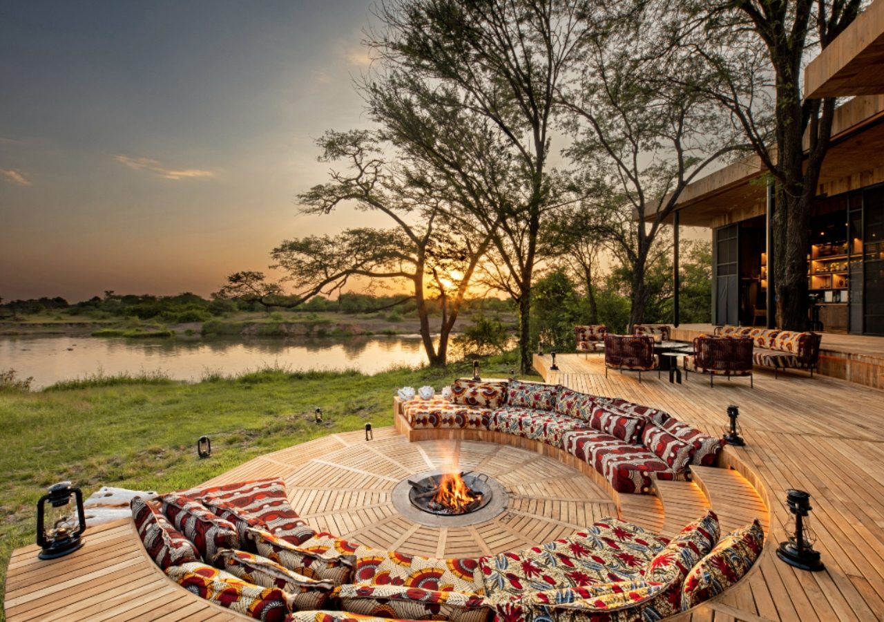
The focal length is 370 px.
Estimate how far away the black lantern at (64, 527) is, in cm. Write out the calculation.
Opposite edges: (60, 481), (59, 557)
Actual size ~ 38.1 cm
Size in pixels = sqrt((60 - 59)**2 + (557 - 481)**2) = 76 px
Depth = focal length * actual size / size in pixels = 370 * 38.1 / 76 = 185.5 cm
